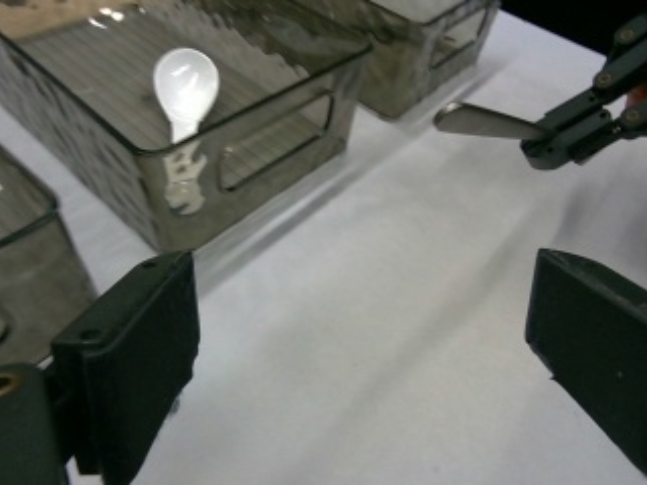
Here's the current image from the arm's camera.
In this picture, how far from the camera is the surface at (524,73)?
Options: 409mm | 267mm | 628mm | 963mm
409mm
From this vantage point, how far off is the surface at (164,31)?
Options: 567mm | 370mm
370mm
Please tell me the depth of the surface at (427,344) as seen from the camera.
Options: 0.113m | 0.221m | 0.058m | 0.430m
0.221m
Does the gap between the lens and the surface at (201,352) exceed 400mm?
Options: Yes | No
No
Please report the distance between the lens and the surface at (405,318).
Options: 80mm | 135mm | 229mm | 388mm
229mm
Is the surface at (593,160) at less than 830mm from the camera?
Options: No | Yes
Yes
